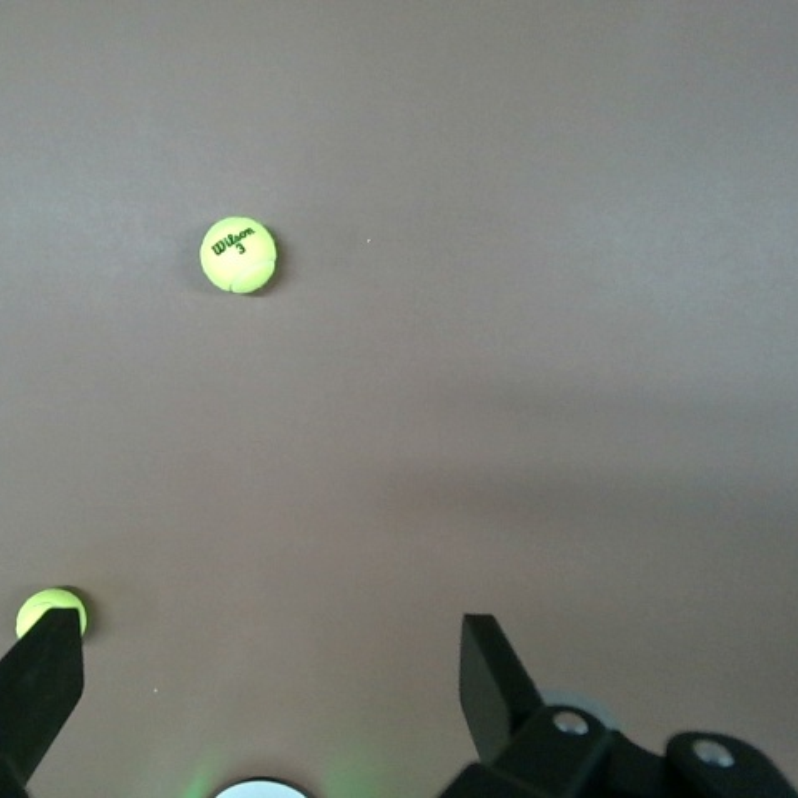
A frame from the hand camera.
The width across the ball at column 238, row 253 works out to 2.6 inches.
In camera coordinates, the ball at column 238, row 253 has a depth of 22.6 inches.
